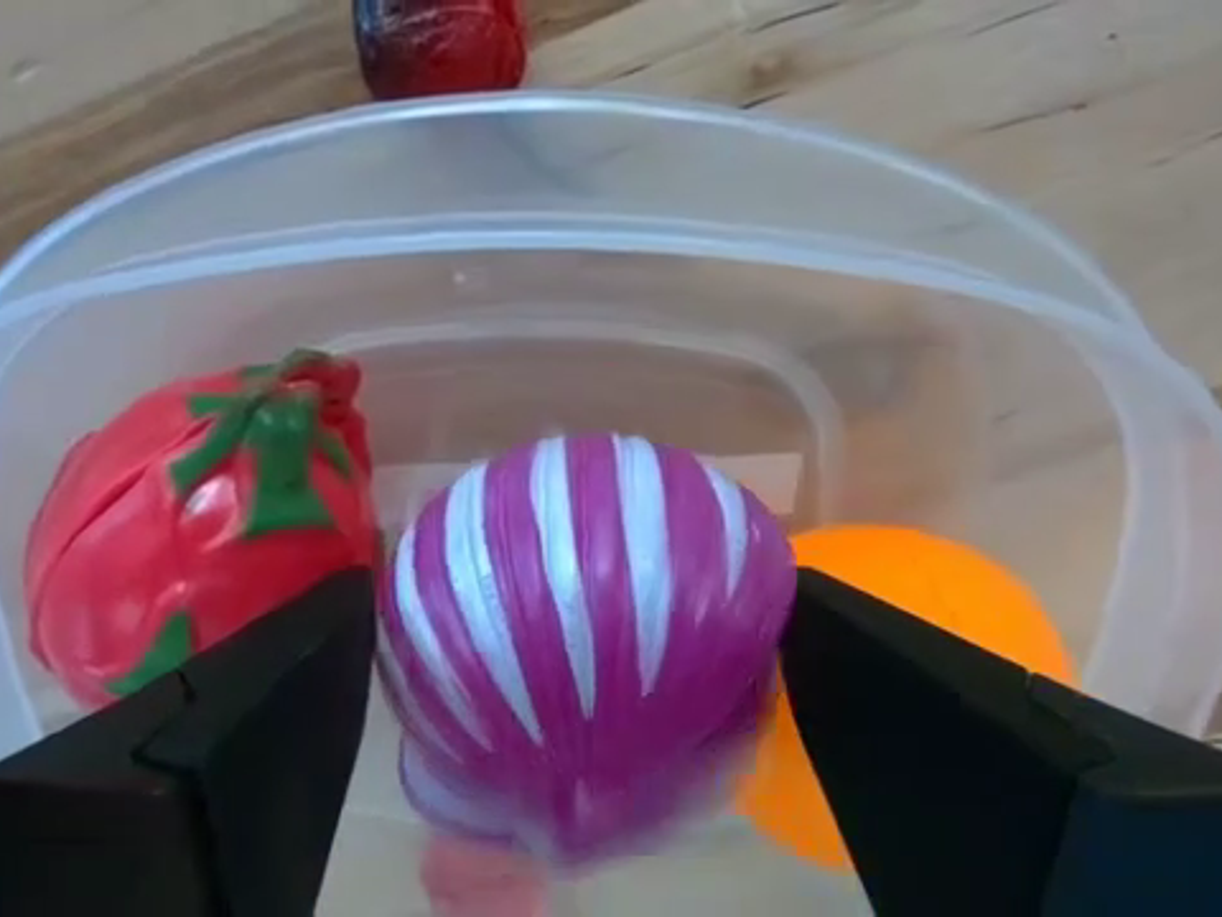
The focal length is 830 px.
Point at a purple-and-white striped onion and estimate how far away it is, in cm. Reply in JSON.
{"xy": [574, 635], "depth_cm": 8.3}
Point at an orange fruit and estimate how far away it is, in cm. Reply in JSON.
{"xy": [935, 582], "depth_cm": 11.6}
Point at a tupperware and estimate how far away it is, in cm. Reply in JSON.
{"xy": [1123, 406], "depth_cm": 13.8}
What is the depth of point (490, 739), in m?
0.09
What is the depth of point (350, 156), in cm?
12.2
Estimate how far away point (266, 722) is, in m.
0.07
